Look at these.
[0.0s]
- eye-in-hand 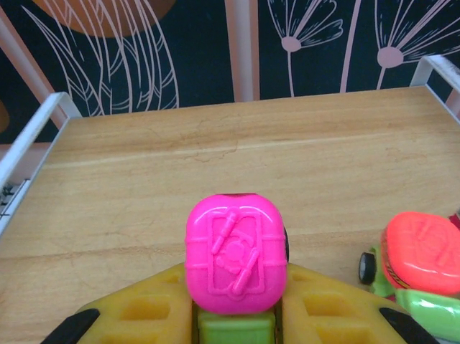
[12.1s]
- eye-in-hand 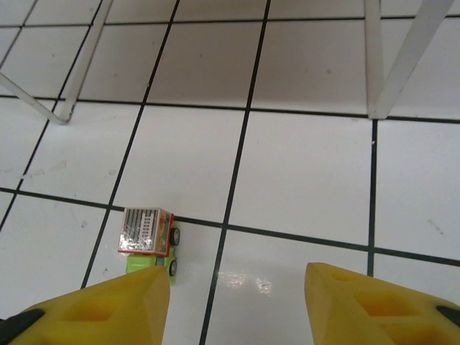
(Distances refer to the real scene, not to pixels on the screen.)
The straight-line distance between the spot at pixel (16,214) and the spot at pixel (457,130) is 14.2 inches.
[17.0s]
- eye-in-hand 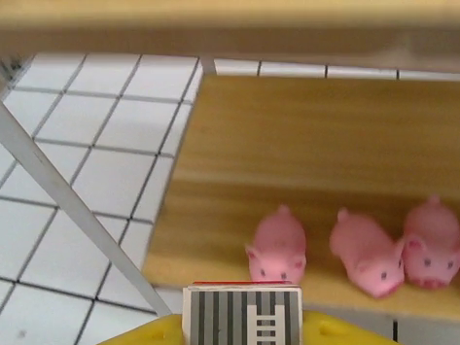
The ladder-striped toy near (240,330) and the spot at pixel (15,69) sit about 30.4 inches from each other.
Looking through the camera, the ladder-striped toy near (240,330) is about 3.1 inches away.
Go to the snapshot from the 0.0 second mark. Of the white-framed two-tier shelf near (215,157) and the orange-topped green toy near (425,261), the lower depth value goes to the orange-topped green toy.
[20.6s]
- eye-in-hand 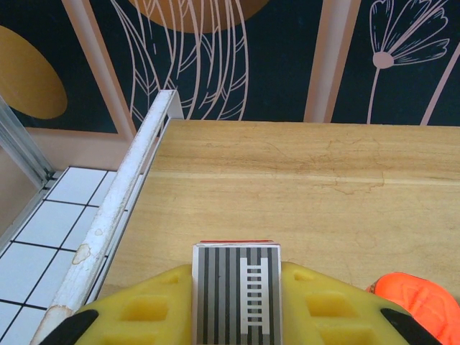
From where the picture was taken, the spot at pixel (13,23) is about 16.7 inches away.
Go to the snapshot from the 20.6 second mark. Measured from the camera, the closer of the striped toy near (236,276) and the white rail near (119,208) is the striped toy.
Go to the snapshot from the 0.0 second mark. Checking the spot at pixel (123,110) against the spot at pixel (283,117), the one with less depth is the spot at pixel (283,117).
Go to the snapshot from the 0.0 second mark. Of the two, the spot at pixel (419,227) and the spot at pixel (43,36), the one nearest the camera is the spot at pixel (419,227).
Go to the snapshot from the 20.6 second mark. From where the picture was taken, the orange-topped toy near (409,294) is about 3.4 inches away.
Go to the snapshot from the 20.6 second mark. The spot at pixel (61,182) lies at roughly 24.9 inches from the camera.
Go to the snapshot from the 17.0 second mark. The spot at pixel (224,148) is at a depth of 11.5 inches.
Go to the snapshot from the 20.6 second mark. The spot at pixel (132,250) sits 5.5 inches from the camera.
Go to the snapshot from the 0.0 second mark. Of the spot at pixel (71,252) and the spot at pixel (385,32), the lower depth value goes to the spot at pixel (71,252).
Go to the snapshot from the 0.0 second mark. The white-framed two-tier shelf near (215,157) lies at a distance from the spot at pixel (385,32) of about 14.1 inches.
